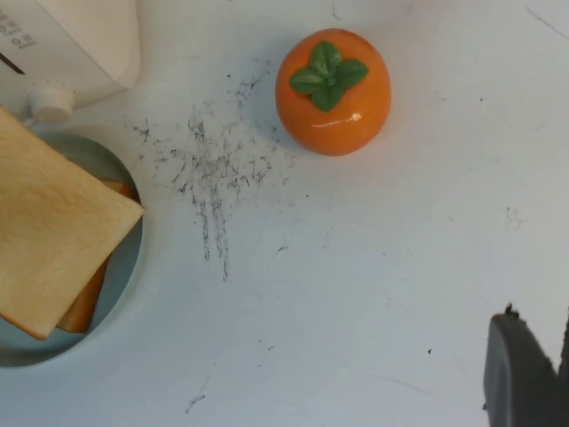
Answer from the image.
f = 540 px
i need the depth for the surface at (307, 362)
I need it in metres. 0.362 m
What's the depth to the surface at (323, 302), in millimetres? 371 mm
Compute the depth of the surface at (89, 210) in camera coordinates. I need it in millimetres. 393 mm
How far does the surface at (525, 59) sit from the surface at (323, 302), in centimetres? 23.1 cm
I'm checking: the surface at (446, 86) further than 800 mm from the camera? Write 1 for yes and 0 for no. 0
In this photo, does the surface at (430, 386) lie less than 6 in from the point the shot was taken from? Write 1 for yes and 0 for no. 0
